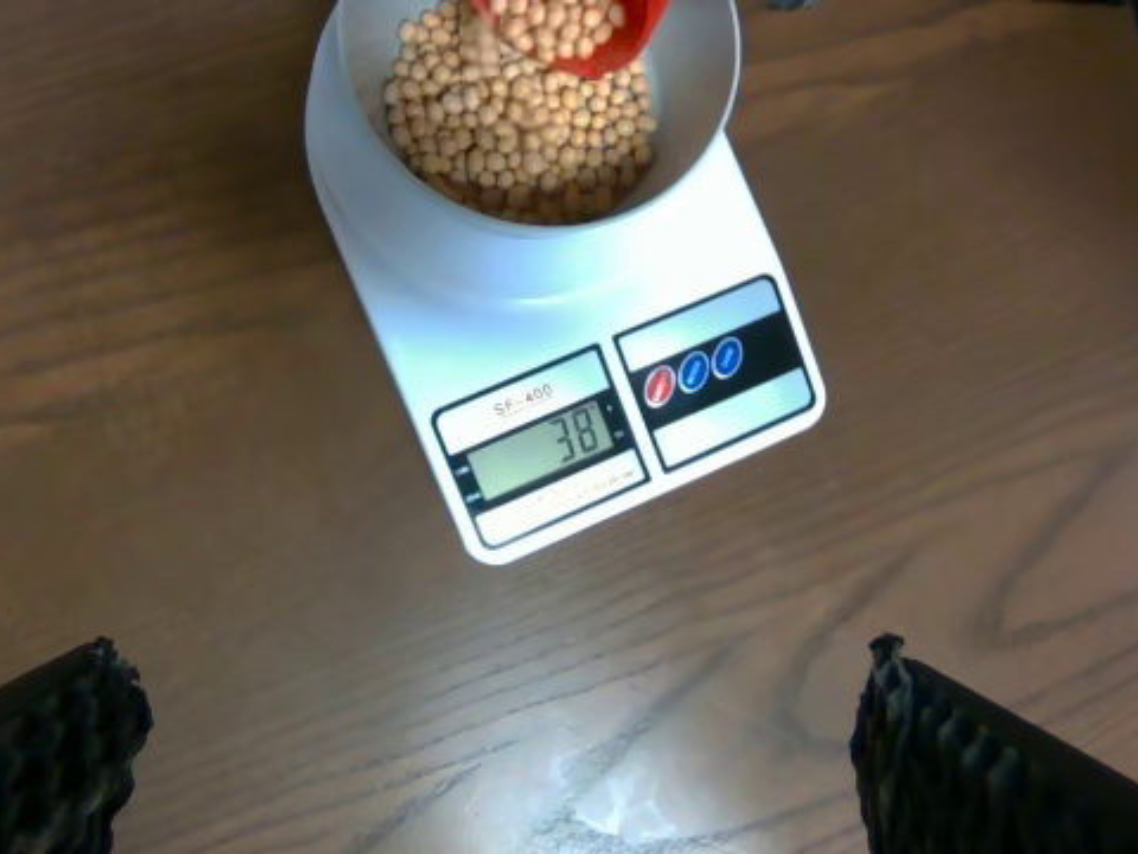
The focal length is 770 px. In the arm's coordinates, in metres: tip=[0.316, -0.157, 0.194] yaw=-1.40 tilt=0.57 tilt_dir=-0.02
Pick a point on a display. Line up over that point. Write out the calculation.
Display: pixel (565, 437)
Going straight down, the gripper lands at: (442, 568)
Error right in the image ≈ 0.044 m
Error up in the image ≈ 0.049 m
Image right, in the arm's axes = (cos(yaw), sin(yaw)) = (cos(-1.40), sin(-1.40)) = (0.170, -0.985)
Image up, in the arm's axes = (-sin(yaw), cos(yaw)) = (0.985, 0.170)
Move = error right × image right + error up × image up = 0.044 × (0.170, -0.985) + 0.049 × (0.985, 0.170) = (0.056, -0.035) m
Goal = tip + move = (0.316, -0.157) + (0.056, -0.035) = (0.372, -0.192) m
Length of the move = √(0.056² + (-0.035)²) = 0.066 m
Lined up before moving (within 0.02 m)? 0.066 ≥ 0.02, so no
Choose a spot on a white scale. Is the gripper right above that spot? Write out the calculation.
White scale: pixel (598, 390)
Going straight down, the gripper lands at: (442, 568)
Error right in the image ≈ 0.056 m
Error up in the image ≈ 0.066 m
Image right, in the arm's axes = (cos(yaw), sin(yaw)) = (cos(-1.40), sin(-1.40)) = (0.170, -0.985)
Image up, in the arm's axes = (-sin(yaw), cos(yaw)) = (0.985, 0.170)
Move = error right × image right + error up × image up = 0.056 × (0.170, -0.985) + 0.066 × (0.985, 0.170) = (0.075, -0.044) m
Goal = tip + move = (0.316, -0.157) + (0.075, -0.044) = (0.391, -0.201) m
Length of the move = √(0.075² + (-0.044)²) = 0.087 m
Lined up (within 0.02 m)? 0.087 ≥ 0.02, so no
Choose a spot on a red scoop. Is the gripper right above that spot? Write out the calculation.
Red scoop: pixel (619, 51)
Going straight down, the gripper lands at: (442, 568)
Error right in the image ≈ 0.045 m
Error up in the image ≈ 0.153 m
Image right, in the arm's axes = (cos(yaw), sin(yaw)) = (cos(-1.40), sin(-1.40)) = (0.170, -0.985)
Image up, in the arm's axes = (-sin(yaw), cos(yaw)) = (0.985, 0.170)
Move = error right × image right + error up × image up = 0.045 × (0.170, -0.985) + 0.153 × (0.985, 0.170) = (0.158, -0.018) m
Goal = tip + move = (0.316, -0.157) + (0.158, -0.018) = (0.474, -0.175) m
Length of the move = √(0.158² + (-0.018)²) = 0.159 m
Lined up (within 0.02 m)? 0.159 ≥ 0.02, so no
